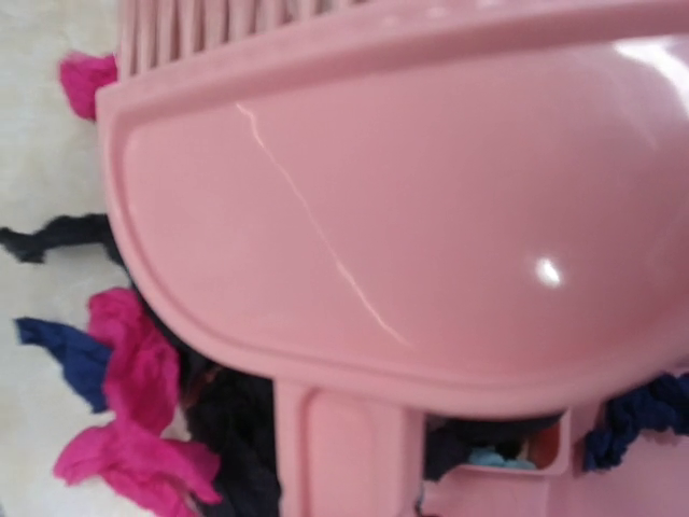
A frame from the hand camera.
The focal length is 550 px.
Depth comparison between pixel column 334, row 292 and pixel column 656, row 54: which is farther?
pixel column 334, row 292
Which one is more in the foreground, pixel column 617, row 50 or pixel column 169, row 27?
pixel column 617, row 50
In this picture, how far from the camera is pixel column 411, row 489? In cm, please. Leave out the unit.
7.1
